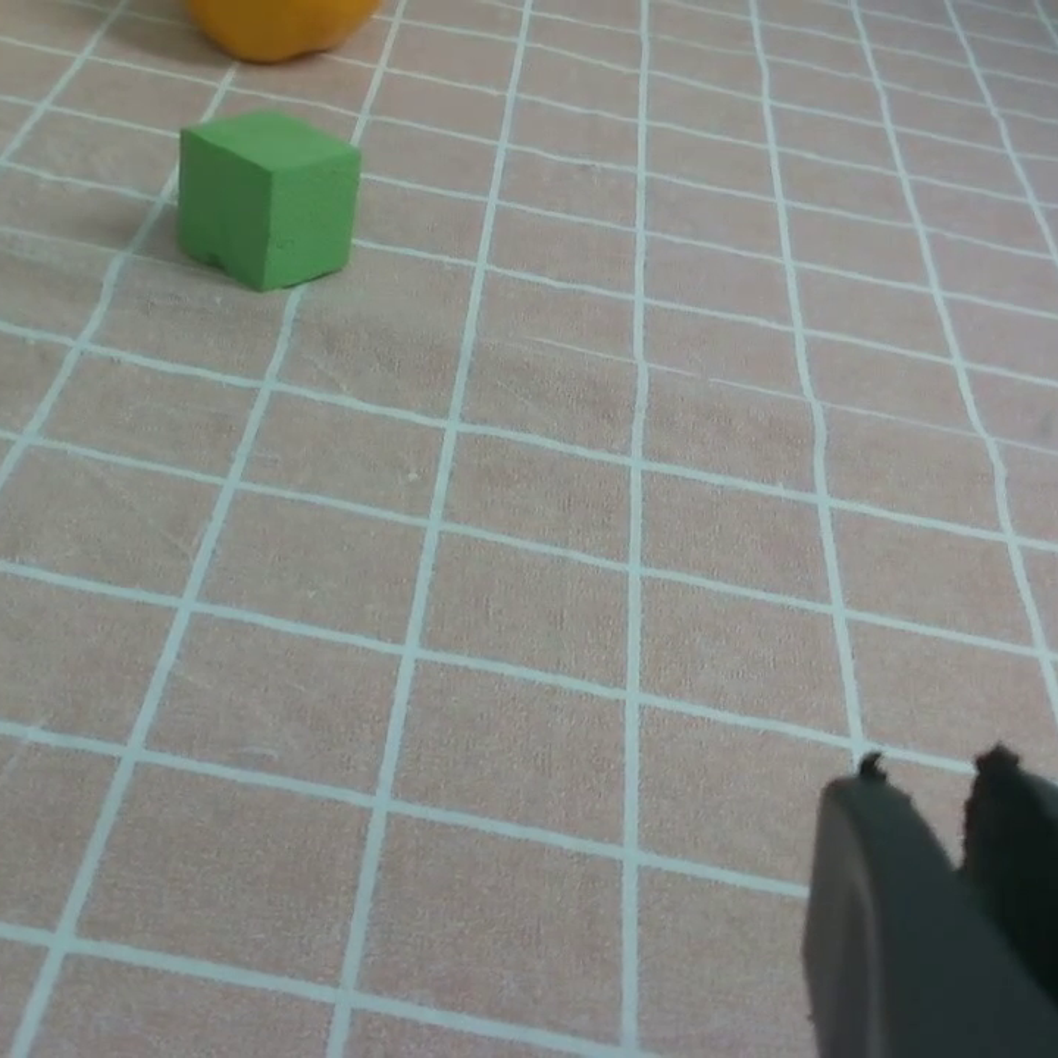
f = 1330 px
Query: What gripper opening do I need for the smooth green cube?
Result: Approximately 48 mm.
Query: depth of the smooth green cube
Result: Looks like 340 mm.
